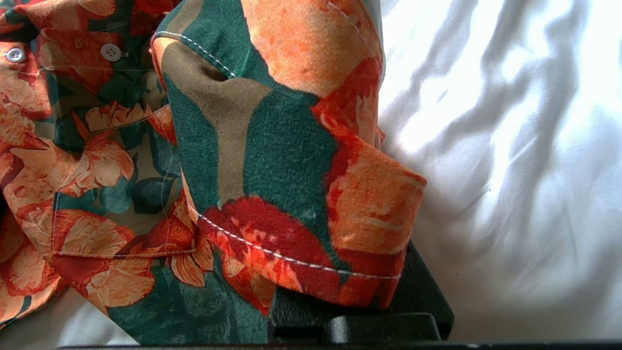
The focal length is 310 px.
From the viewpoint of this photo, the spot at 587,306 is 149 mm away.
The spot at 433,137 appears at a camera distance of 193 mm.
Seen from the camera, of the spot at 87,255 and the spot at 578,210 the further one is the spot at 87,255.
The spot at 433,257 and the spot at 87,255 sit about 205 mm from each other.
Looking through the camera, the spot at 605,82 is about 168 mm away.
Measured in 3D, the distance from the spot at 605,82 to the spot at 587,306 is 119 mm.
